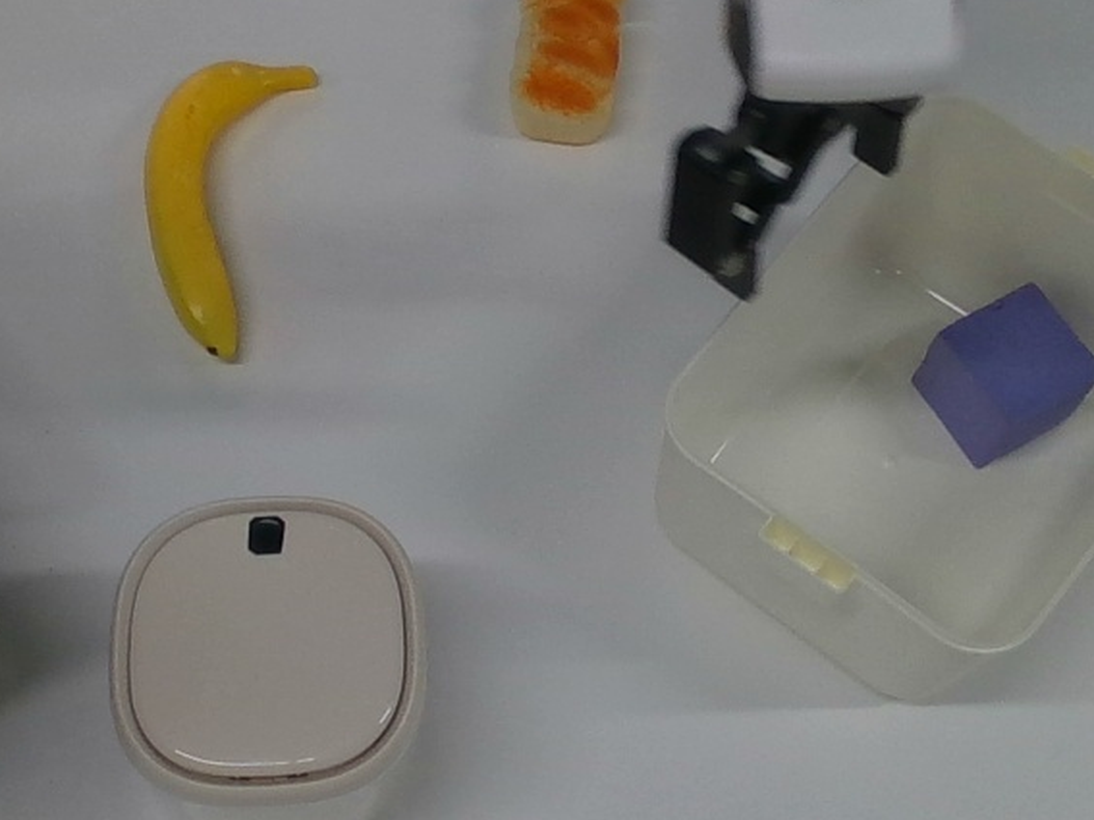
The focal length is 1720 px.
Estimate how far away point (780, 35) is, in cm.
54.6
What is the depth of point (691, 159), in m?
0.649
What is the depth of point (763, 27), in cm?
54.8
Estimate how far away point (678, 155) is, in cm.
65.3
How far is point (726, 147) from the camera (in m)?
0.646
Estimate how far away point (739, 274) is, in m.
0.719
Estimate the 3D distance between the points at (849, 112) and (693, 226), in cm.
7.7
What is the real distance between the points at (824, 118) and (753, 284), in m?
0.089
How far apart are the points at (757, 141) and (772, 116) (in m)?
0.013
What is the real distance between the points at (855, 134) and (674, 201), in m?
0.128
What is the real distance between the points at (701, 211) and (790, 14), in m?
0.126
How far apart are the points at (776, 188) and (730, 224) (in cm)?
2.5
